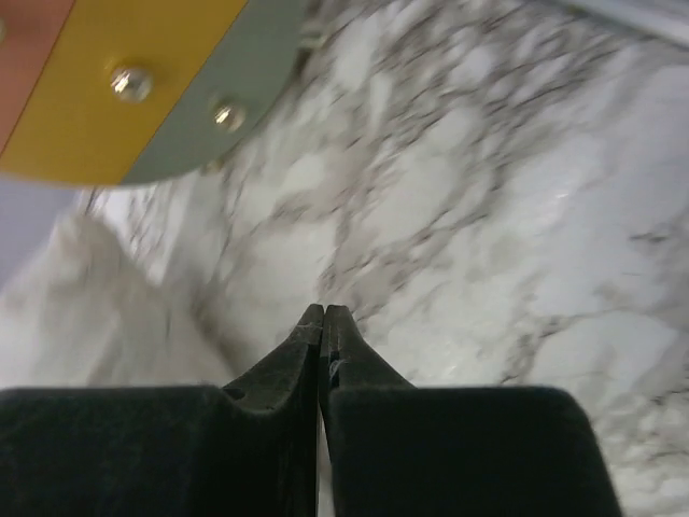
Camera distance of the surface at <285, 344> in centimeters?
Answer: 10.6 cm
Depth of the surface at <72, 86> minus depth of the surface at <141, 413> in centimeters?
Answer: 21.0 cm
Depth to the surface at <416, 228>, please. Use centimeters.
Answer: 30.5 cm
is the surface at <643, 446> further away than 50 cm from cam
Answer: no
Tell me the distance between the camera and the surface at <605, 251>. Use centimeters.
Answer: 24.3 cm
